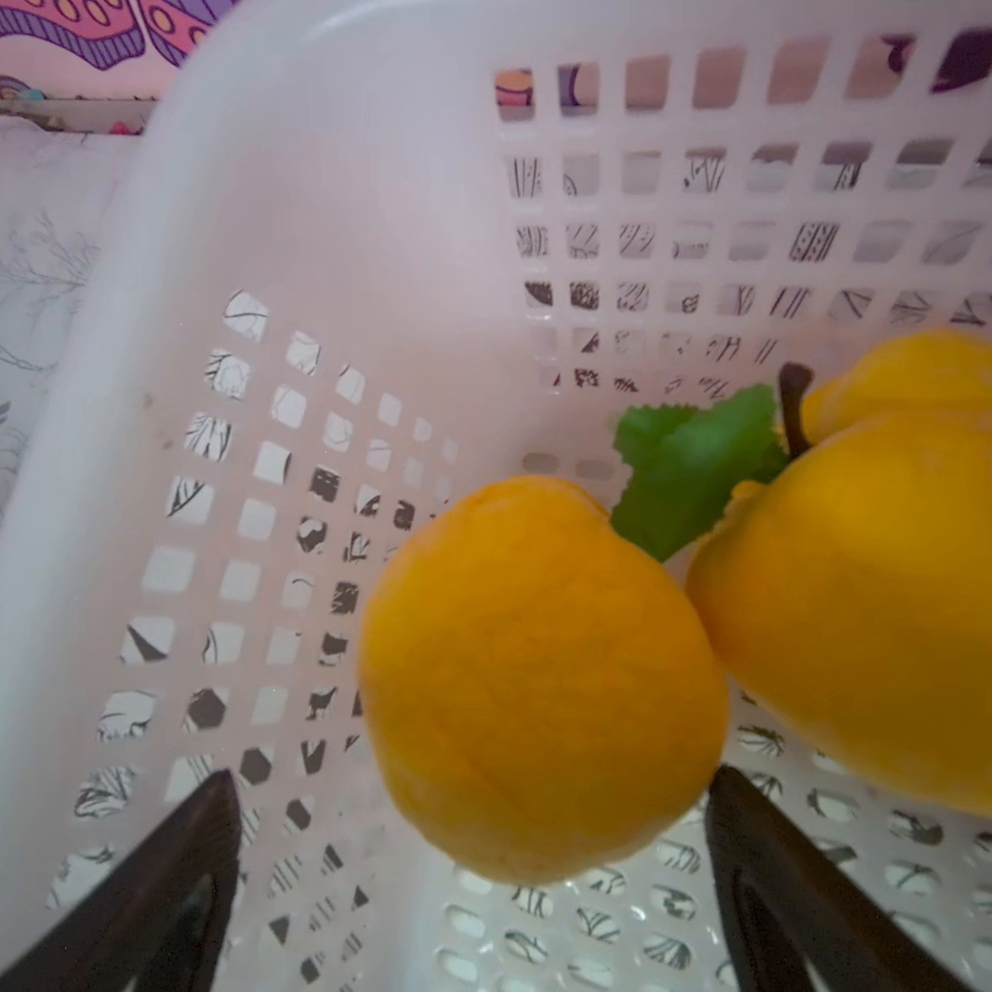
Operator: A person stands opposite the camera, facing it. Is 'reach right from the larger yellow fruit seen at column 961, row 601' the right advice for getting the peach seen at column 541, row 678?
Robot: yes
Operator: If air were blown at the larger yellow fruit seen at column 961, row 601 from the outside inward toward the photo's middle, which way would the larger yellow fruit seen at column 961, row 601 be pushed, left or right?
Robot: left
